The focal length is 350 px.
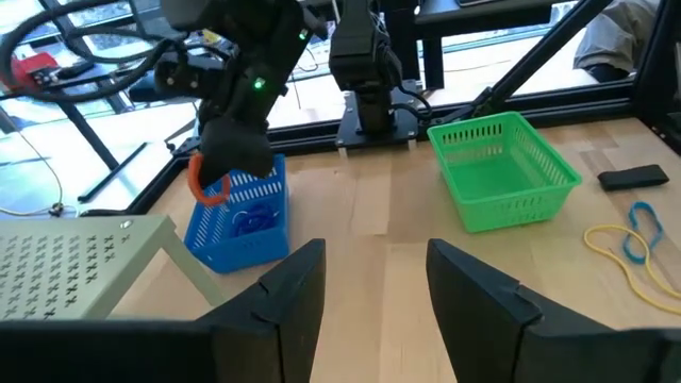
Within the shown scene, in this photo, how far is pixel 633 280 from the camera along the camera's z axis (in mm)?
292

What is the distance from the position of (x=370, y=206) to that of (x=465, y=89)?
317mm

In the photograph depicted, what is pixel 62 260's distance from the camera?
0.23 metres

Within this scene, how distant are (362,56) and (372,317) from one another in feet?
1.03

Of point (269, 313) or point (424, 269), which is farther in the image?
point (424, 269)

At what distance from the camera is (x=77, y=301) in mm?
196

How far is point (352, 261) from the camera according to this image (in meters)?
0.38

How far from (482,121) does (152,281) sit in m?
0.46

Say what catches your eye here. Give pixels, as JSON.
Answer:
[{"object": "blue band", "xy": [628, 239]}]

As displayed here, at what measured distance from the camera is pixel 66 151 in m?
3.07

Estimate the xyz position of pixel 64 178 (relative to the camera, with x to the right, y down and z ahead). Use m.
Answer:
(-2.185, -0.130, 2.665)

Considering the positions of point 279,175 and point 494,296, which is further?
point 279,175

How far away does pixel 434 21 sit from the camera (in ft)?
2.69

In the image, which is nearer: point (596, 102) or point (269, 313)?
point (269, 313)

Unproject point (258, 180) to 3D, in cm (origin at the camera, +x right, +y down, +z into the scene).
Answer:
(-12.2, -2.1, 49.1)

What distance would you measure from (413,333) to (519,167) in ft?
0.83

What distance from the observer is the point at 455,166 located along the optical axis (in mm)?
462

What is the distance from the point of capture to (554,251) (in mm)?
330
